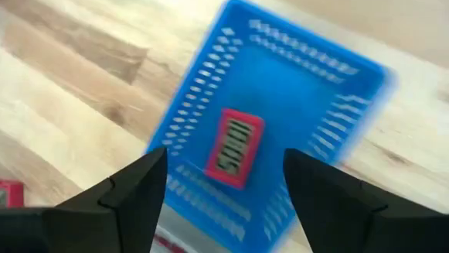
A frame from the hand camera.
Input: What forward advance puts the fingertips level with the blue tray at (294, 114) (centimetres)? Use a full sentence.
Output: In the pointing direction, the distance still to close between the jaws and the blue tray at (294, 114) is 10.3 cm.
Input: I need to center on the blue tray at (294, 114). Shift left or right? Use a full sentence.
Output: With the gripper as reference, the blue tray at (294, 114) sits to the right.
